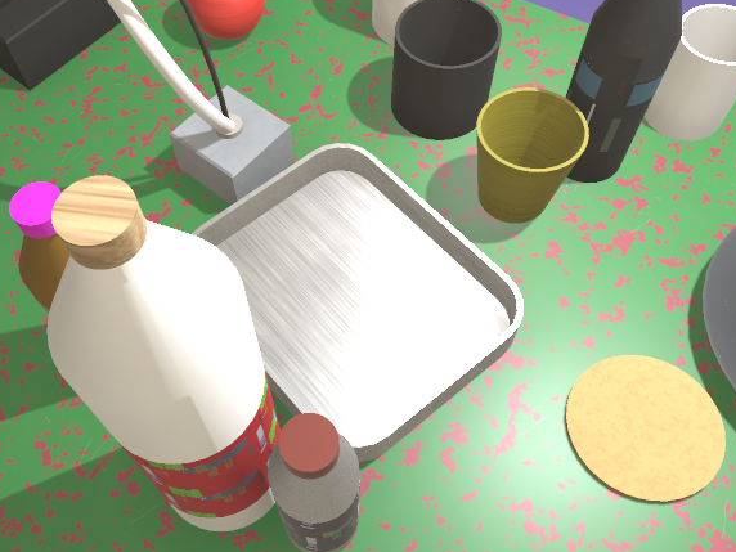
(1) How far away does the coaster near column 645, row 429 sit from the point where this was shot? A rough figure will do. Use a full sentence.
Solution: The distance between the lens and the coaster near column 645, row 429 is 55 cm.
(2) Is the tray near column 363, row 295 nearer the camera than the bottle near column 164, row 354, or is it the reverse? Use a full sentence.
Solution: Looking at the tray near column 363, row 295 and the bottle near column 164, row 354, what sits nearer the lens is the bottle.
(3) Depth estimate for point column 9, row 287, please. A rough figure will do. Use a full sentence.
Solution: The z-distance from the camera to point column 9, row 287 is 60 cm.
